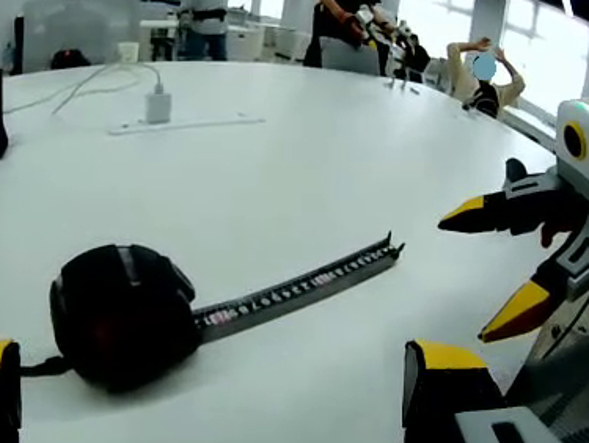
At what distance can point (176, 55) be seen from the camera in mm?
2822

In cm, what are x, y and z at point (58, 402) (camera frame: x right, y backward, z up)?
(-14.3, -15.2, -12.5)

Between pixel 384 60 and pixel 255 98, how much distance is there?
124.9cm

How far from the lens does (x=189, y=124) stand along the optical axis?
1.812ft

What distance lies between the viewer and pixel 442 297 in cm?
32.8

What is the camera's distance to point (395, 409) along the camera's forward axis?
21.7 cm

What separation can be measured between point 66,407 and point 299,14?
259.55 inches

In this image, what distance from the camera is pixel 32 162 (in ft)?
1.145

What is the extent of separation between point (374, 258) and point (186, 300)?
0.688ft

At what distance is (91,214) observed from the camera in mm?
305

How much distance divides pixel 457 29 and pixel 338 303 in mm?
5911

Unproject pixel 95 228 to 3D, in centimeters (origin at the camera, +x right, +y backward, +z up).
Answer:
(-19.7, -28.9, -1.0)

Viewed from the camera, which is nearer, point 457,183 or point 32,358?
point 32,358

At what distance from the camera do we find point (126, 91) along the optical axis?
0.658 meters

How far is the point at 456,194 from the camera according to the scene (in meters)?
0.563

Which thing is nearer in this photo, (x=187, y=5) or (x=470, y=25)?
(x=187, y=5)

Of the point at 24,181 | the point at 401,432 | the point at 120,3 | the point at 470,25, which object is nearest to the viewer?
the point at 401,432

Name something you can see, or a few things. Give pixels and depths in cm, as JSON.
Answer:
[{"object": "tape measure", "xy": [121, 316], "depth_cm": 14.7}]
